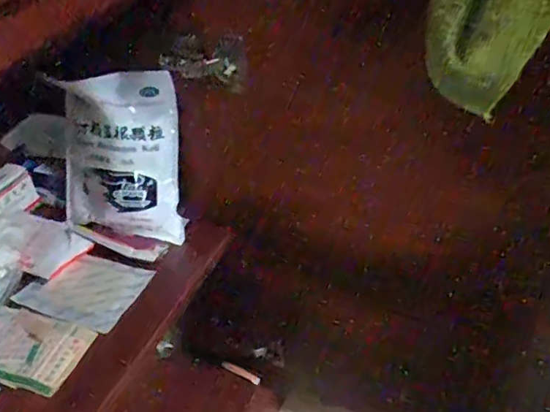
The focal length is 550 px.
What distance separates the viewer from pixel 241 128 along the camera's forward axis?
63.3 cm

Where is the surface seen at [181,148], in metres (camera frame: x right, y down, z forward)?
(-0.118, -0.072, 0.693)

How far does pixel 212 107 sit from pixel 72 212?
0.255 meters

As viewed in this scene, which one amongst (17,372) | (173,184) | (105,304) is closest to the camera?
(17,372)

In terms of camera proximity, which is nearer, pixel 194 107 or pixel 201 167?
pixel 194 107

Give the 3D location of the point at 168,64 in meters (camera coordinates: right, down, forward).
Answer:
(-0.118, -0.157, 0.610)

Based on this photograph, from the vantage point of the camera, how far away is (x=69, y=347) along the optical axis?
0.567 meters

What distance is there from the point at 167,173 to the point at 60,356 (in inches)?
9.64

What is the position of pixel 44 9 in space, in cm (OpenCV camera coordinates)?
(-26.5, -22.7, 62.3)

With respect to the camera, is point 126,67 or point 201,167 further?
point 201,167

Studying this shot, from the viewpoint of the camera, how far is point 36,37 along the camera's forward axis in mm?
655

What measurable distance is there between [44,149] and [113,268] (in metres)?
0.213

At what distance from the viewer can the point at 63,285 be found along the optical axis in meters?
0.640

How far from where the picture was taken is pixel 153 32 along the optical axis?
586 millimetres

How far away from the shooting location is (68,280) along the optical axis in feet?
2.120

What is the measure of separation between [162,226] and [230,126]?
15.6 cm

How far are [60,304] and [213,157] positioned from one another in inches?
9.84

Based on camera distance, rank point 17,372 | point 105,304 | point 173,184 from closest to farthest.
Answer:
point 17,372
point 105,304
point 173,184

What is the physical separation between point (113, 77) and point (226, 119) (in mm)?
145

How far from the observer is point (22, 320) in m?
0.600

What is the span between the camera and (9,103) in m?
0.716

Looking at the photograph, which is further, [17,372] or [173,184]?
[173,184]

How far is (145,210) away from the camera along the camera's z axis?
26.82 inches
